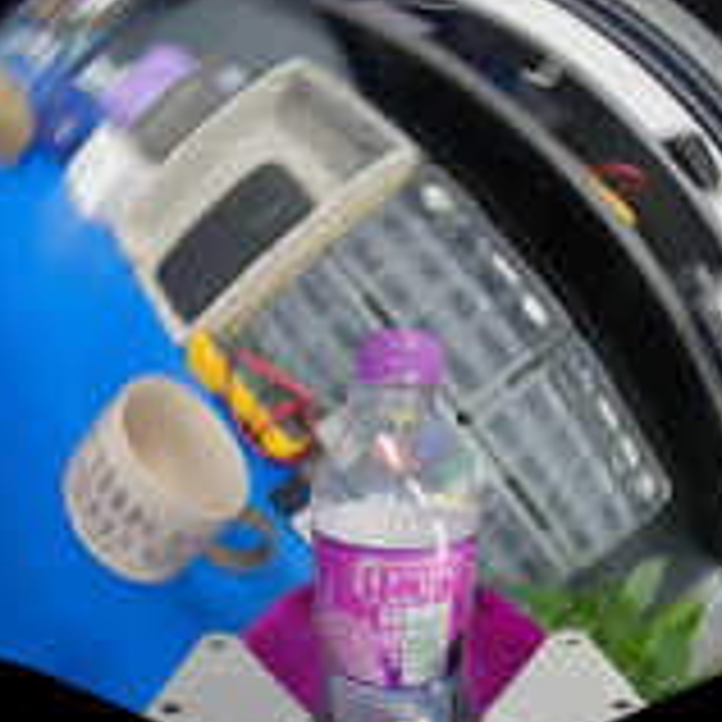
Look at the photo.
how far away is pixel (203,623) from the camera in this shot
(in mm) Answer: 205 millimeters
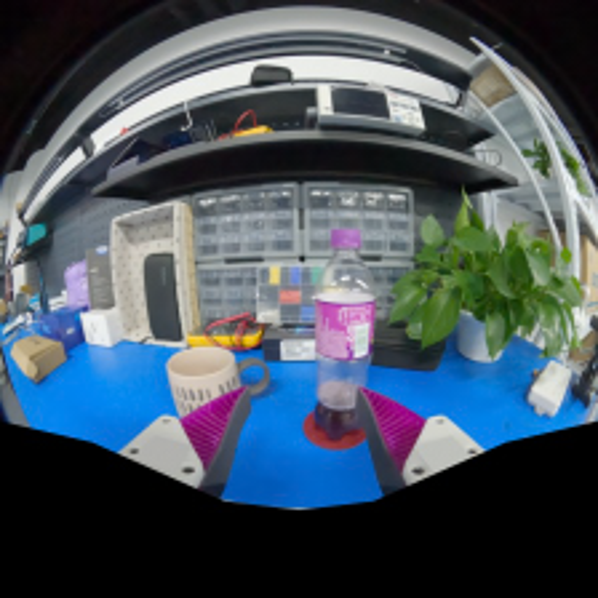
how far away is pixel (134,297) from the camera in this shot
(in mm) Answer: 571 millimeters
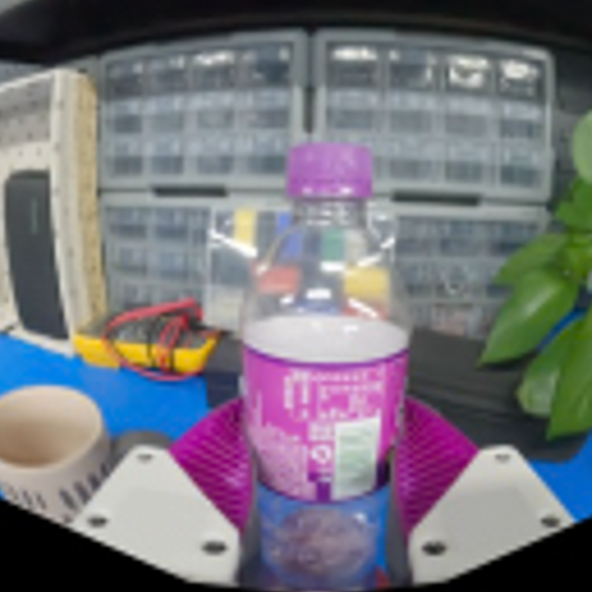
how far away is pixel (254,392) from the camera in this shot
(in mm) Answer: 121 millimeters
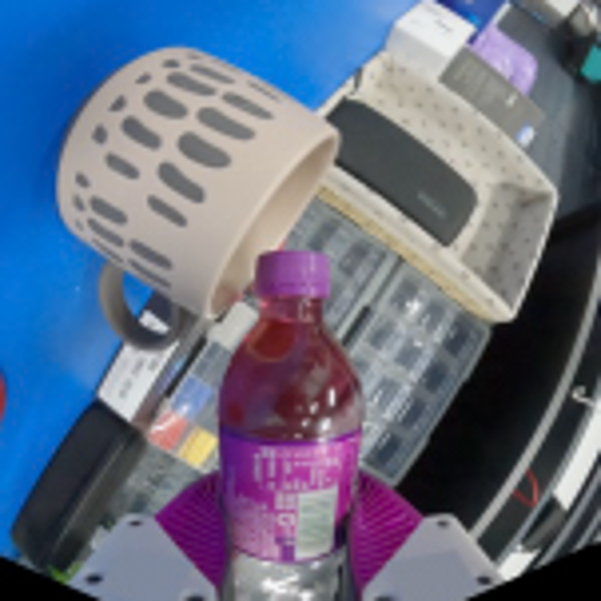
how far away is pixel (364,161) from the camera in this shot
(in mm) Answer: 381 millimeters
